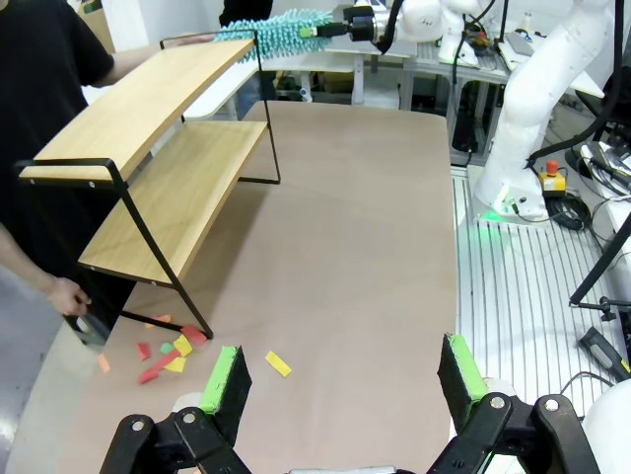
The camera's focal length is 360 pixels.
Okay, how far behind the teal fluffy duster located at (281, 34) does the surface at (355, 100) sit?
A. 632 millimetres B. 1290 millimetres
=> B. 1290 millimetres
So is the surface at (384, 421) further from the camera than 300 millimetres, would you say?
A. Yes B. No
=> A. Yes
Q: distance between the surface at (384, 421) and the teal fluffy duster located at (281, 34)?
A. 798 millimetres B. 435 millimetres C. 1463 millimetres
=> A. 798 millimetres
Say the depth of the surface at (156, 102).
A. 597 millimetres B. 409 millimetres
=> B. 409 millimetres
Camera-to-surface at (33, 410) range?
A. 4266 millimetres B. 1141 millimetres C. 1771 millimetres D. 2748 millimetres
=> B. 1141 millimetres
Is the surface at (182, 380) further away from the camera than the surface at (92, 92)?
A. No B. Yes
=> A. No
So how far is the surface at (92, 92) from the surface at (182, 380)?
A. 1577 millimetres B. 926 millimetres
=> A. 1577 millimetres
